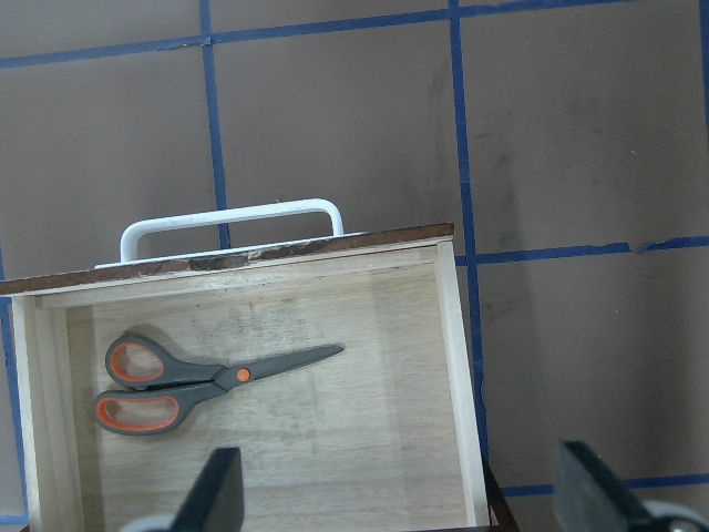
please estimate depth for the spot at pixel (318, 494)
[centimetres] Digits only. 39.6
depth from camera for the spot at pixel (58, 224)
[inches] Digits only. 20.6
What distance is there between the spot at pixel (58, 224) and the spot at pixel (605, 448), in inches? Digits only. 23.6
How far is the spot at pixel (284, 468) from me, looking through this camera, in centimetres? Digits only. 39.9
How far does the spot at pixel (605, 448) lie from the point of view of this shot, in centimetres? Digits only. 51.4
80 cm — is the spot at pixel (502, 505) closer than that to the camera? yes
